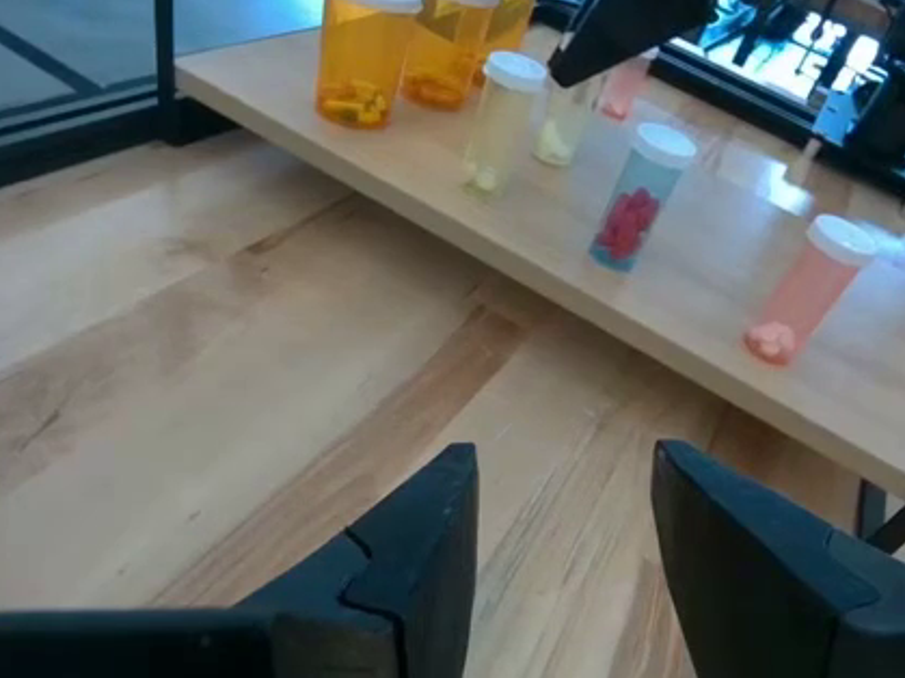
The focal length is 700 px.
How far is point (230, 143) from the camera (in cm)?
37.1
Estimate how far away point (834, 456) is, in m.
0.275
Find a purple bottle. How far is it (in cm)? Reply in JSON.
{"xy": [636, 184], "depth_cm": 29.0}
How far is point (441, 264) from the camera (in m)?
0.347
